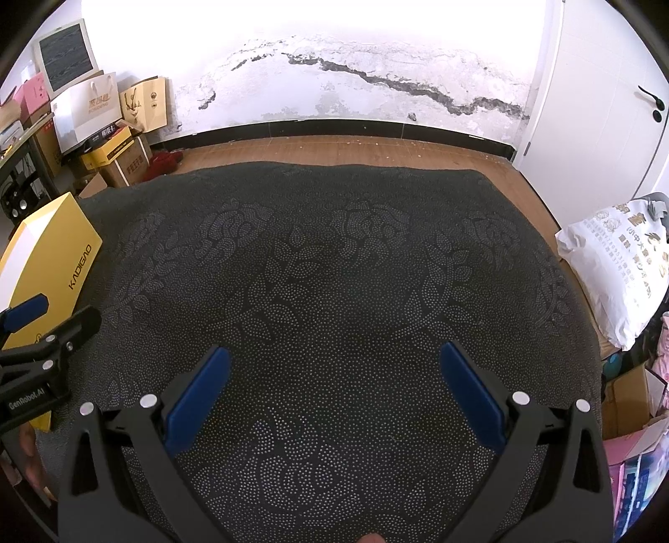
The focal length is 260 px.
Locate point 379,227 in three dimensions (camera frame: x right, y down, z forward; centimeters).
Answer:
(5.0, -5.3, 28.7)

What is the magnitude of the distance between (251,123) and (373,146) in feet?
2.437

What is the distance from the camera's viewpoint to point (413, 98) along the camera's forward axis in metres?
1.167

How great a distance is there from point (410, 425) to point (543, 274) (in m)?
0.252

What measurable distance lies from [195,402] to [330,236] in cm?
22.4

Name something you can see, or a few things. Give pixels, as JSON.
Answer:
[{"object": "white printed sack", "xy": [615, 267]}]

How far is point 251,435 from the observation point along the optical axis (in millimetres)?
159

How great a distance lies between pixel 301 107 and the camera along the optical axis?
123.9 cm

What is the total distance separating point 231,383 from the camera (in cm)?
18.4

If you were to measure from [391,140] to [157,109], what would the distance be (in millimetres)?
1449

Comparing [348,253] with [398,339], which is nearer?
[398,339]

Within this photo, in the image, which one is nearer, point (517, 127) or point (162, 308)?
point (162, 308)

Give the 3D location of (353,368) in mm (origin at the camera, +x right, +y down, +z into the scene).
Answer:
(14, 75, 194)

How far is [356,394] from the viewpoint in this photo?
182 millimetres

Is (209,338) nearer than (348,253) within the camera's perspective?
Yes

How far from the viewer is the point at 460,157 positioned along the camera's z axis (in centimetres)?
129.5

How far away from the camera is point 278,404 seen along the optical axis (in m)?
0.175

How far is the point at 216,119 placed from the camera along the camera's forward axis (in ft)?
4.097
